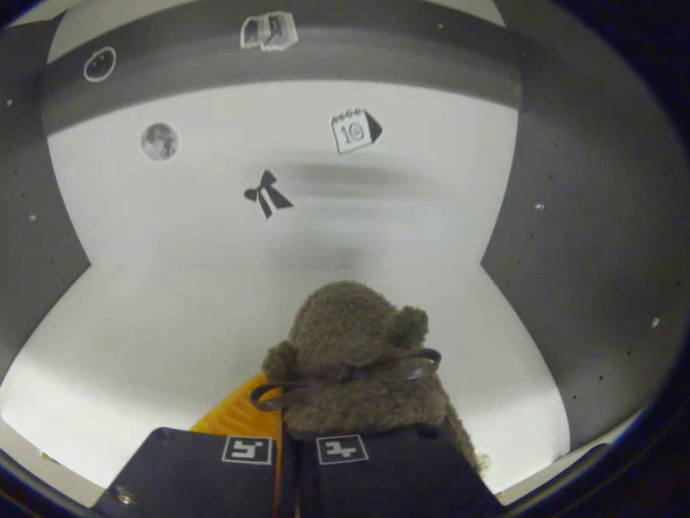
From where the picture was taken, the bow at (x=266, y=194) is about 8.6 in away.
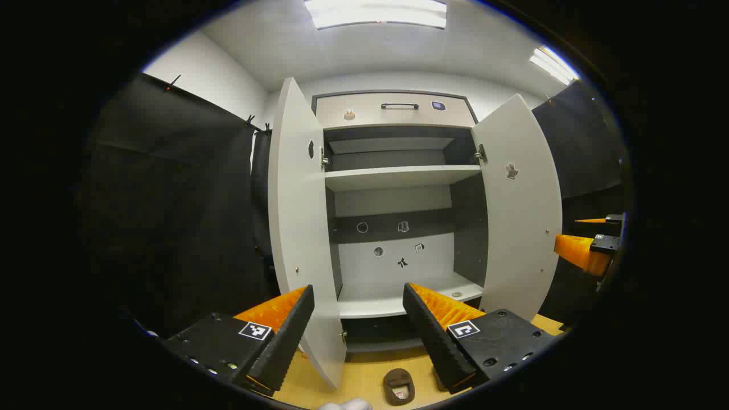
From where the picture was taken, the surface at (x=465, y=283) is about 21.4 in away.
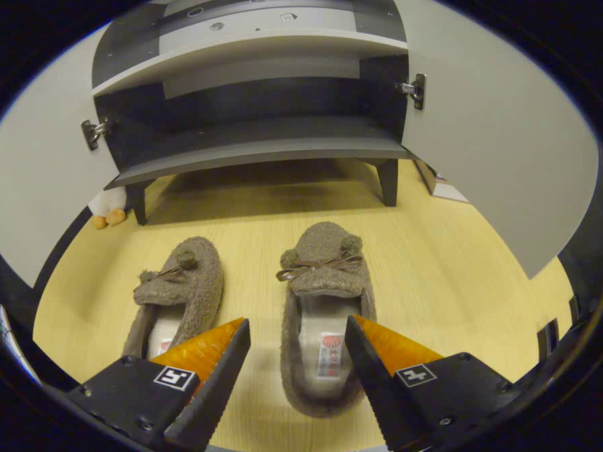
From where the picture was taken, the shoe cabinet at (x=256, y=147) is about 10.7 in away.
